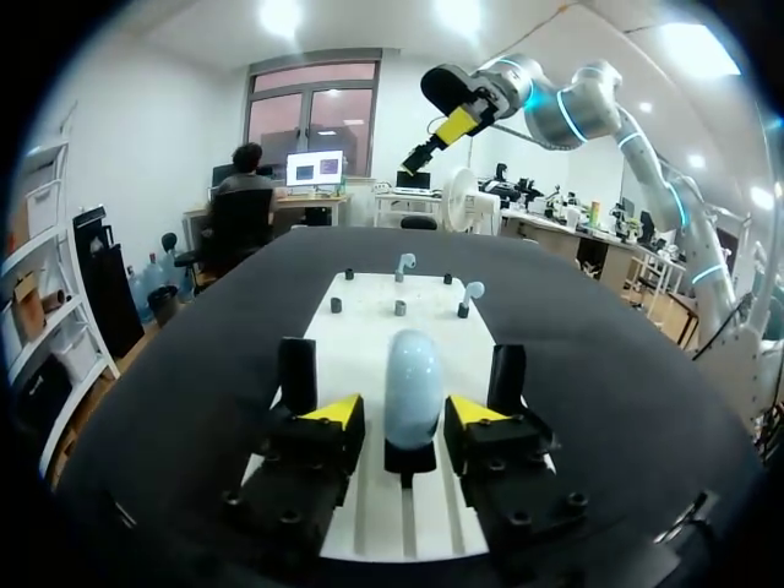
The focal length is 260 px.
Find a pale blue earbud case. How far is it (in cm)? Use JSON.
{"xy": [412, 373], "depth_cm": 9.2}
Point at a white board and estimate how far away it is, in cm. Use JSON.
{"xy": [360, 301], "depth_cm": 25.8}
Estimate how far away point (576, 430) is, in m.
0.124
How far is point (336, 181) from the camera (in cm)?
216.7
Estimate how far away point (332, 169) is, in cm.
212.1
